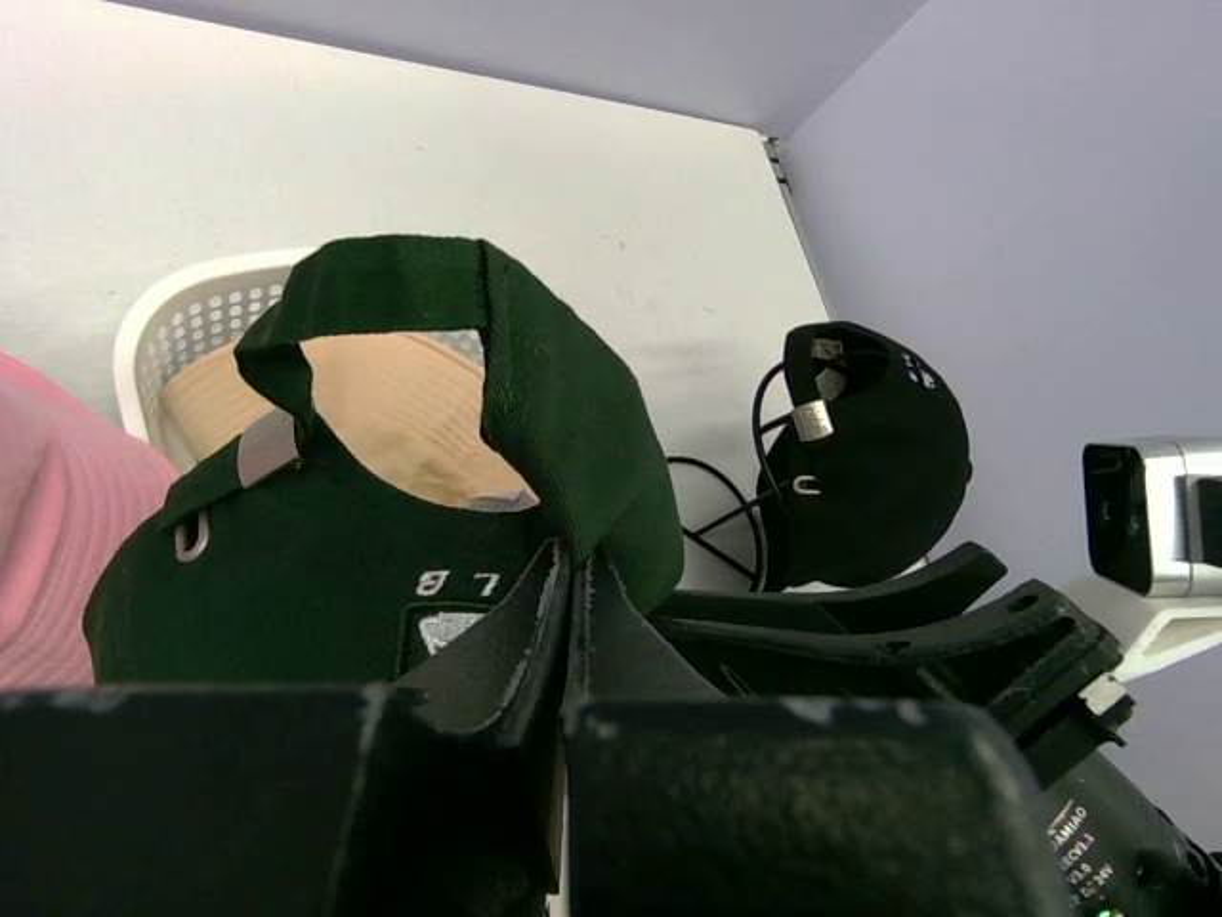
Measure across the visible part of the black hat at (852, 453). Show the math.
Physical size ≈ 12.0 cm
Edge pixels: (766, 458), (967, 448)
Size in the image = sqrt((967 - 766)^2 + (458 - 448)^2) = 201 px
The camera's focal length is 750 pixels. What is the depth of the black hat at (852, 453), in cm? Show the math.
Depth = focal length * physical size / size in the image = 750 * 12.0 / 201 = 44.8 cm
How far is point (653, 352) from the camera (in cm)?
68.0
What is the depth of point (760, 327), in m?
0.77
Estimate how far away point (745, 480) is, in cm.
68.4
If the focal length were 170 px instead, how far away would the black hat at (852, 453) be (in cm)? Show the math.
Depth = focal length * physical size / size in the image = 170 * 12.0 / 201 = 10.1 cm
